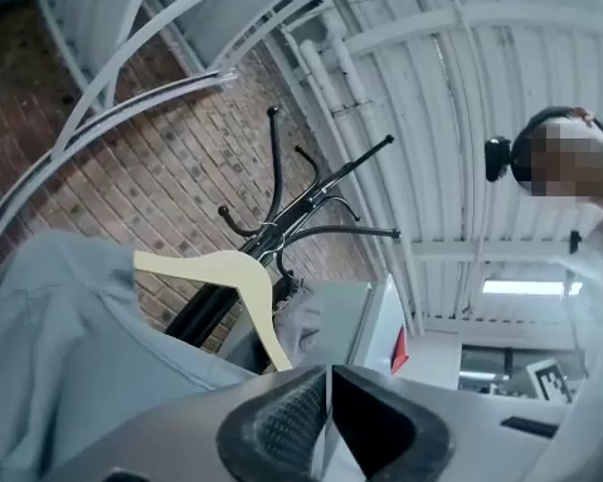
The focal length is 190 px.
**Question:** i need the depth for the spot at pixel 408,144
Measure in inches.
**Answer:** 54 in

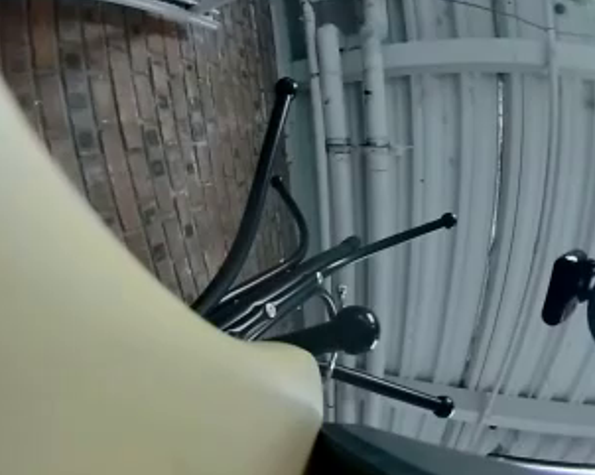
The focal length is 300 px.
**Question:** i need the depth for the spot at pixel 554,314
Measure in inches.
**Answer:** 12 in

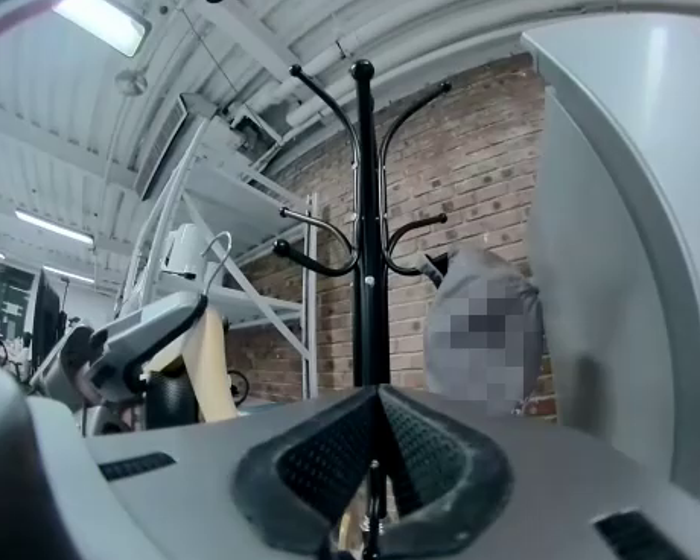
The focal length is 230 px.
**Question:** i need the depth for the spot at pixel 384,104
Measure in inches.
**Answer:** 45 in

